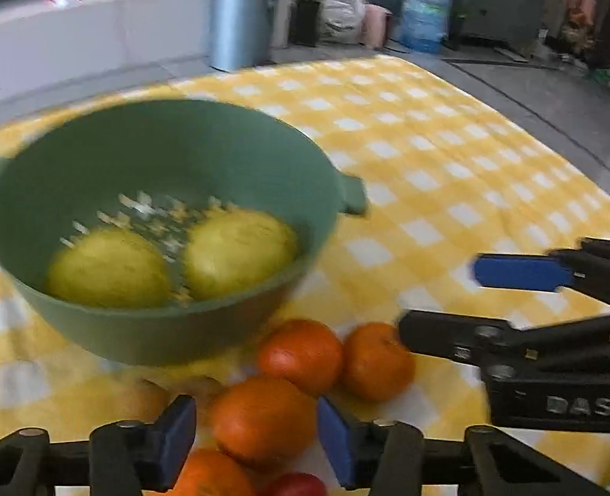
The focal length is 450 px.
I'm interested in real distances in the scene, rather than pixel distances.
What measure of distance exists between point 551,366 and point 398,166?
335mm

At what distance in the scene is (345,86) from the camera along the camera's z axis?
568 mm

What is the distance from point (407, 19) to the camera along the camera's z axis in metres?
2.279

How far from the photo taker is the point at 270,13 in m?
1.487

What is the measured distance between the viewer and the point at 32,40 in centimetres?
120.0

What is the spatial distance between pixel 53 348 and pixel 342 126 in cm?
36.9

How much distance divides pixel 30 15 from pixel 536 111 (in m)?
2.366

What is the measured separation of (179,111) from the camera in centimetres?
29.6

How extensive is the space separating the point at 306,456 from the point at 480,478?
0.150m

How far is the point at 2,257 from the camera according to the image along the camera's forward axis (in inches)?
6.72

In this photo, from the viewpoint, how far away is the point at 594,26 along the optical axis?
3.700 meters

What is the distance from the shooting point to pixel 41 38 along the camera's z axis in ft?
3.997

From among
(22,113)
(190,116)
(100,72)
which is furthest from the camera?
(100,72)

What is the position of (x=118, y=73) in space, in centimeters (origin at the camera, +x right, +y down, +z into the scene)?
(-67.0, -66.8, 147.7)

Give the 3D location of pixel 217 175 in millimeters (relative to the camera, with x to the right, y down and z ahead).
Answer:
(-62, -53, 317)

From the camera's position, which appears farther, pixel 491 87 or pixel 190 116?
pixel 491 87

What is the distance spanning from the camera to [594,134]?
2217 millimetres

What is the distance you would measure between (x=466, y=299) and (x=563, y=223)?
0.212 m

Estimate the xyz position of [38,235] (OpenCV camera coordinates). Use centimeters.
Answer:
(-16.1, -1.1, 23.8)

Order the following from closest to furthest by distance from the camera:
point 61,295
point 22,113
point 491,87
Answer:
point 61,295, point 22,113, point 491,87

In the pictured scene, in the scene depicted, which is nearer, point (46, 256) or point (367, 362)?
point (367, 362)

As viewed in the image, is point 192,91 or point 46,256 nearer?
point 46,256

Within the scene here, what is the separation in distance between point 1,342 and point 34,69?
1.471m
